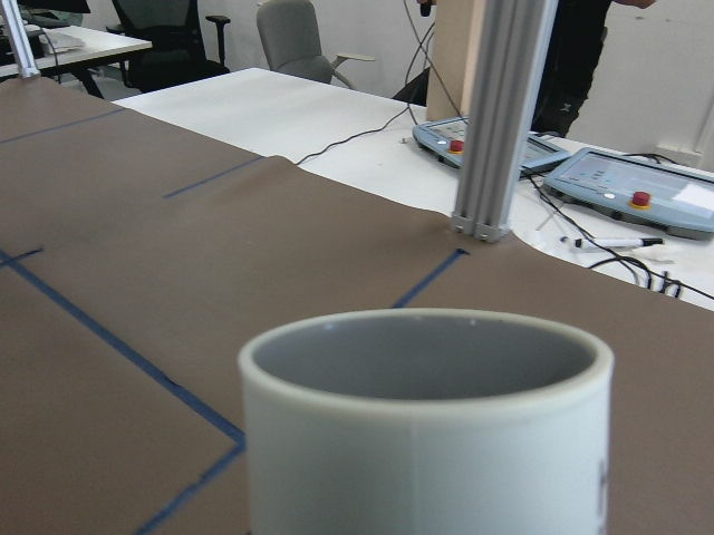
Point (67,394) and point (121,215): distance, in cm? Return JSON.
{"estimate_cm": 32.0}
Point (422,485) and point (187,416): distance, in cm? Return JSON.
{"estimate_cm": 35.9}
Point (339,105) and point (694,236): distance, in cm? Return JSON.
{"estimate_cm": 92.5}
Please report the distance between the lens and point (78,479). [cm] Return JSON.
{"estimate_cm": 36.7}
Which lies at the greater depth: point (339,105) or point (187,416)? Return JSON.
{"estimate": "point (339,105)"}
